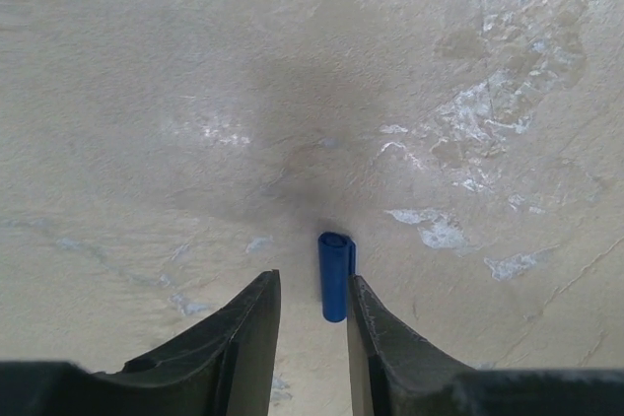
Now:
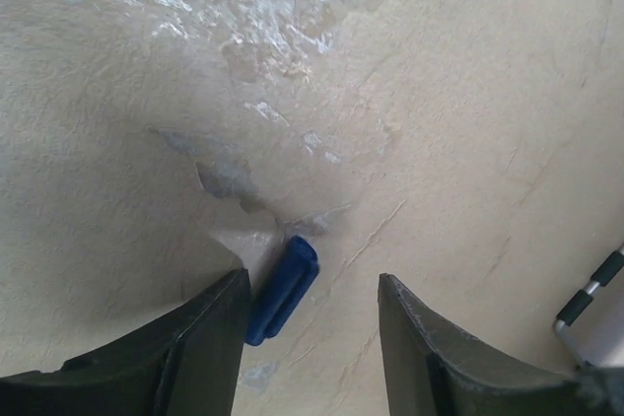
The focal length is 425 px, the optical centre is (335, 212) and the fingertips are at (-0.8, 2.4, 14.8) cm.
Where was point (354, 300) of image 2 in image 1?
[570, 319]
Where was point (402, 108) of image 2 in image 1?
[614, 159]
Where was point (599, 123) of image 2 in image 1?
out of view
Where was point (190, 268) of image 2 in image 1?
[419, 295]
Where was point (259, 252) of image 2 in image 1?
[473, 284]
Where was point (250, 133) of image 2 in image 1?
[460, 202]
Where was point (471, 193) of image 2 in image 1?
out of view
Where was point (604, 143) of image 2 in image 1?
out of view
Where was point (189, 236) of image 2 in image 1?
[417, 274]
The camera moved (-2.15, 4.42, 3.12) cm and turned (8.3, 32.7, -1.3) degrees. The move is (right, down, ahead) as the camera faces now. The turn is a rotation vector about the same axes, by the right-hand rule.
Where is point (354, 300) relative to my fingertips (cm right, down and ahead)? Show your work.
Same point in image 1: (570, 319)
Lens distortion: small
Corrected for the turn = (570, 319) rotated by (-8.3, -32.7, 1.3) degrees = (308, 373)
Disparity in y = 373 - 300 = 73 px
Pixels from centre = 373 - 212 = 161 px
Depth = (focal length * move down - pixels from centre * move ahead) / disparity = (425 * 4.42 - 161 * 3.12) / 73 = (1878.5 - 502.32) / 73 = 1376.18 / 73 = 18.9 cm
Right of the camera = (x - centre x) * depth / focal length = (354 - 335) * 18.9 / 425 = 0.8 cm
Down from the camera = (y - centre y) * depth / focal length = (300 - 212) * 18.9 / 425 = 3.9 cm
Offset = (right, down, depth) - fingertips = (0.8, 3.9, 18.9) - (-0.8, 2.4, 14.8) = (1.6, 1.5, 4.1) cm
Is that point where the fingertips would close? no
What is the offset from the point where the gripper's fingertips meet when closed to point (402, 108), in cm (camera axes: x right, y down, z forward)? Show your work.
Same point in image 1: (614, 159)
Lens distortion: small
Corrected for the turn = (614, 159) rotated by (-8.3, -32.7, 1.3) degrees = (339, 229)
Disparity in y = 229 - 108 = 121 px
Pixels from centre = 229 - 212 = 17 px
Depth = (focal length * move down - pixels from centre * move ahead) / disparity = (425 * 4.42 - 17 * 3.12) / 121 = (1878.5 - 53.04) / 121 = 1825.46 / 121 = 15.1 cm
Right of the camera = (x - centre x) * depth / focal length = (402 - 335) * 15.1 / 425 = 2.4 cm
Down from the camera = (y - centre y) * depth / focal length = (108 - 212) * 15.1 / 425 = -3.7 cm
Offset = (right, down, depth) - fingertips = (2.4, -3.7, 15.1) - (-0.8, 2.4, 14.8) = (3.2, -6.1, 0.3) cm
Is that point where the fingertips would close? no
